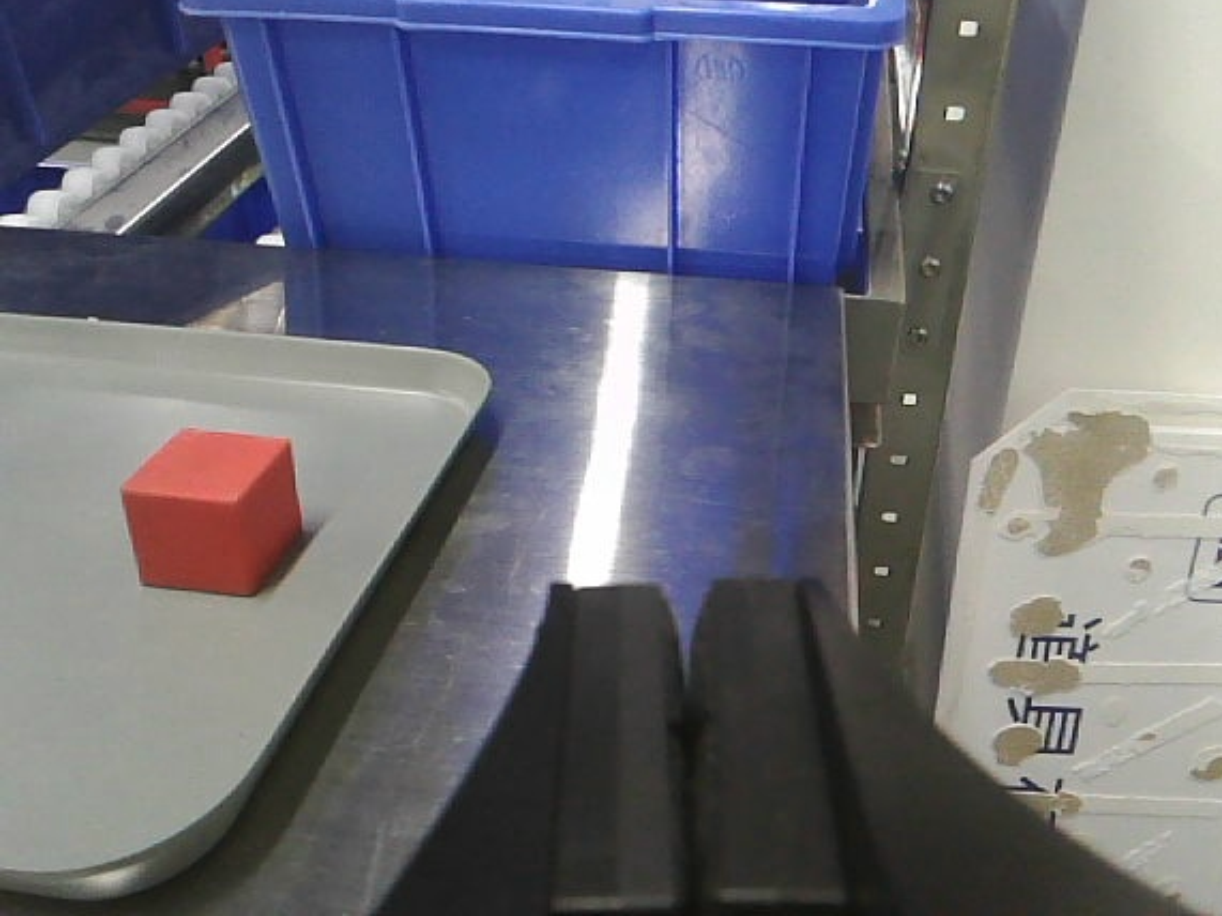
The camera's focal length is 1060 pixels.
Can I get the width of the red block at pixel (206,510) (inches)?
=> 2.0 in.
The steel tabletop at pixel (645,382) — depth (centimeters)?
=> 42.8 cm.
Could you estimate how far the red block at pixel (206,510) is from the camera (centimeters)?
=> 28.9 cm.
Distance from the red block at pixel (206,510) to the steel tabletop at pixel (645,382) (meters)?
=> 0.182 m.
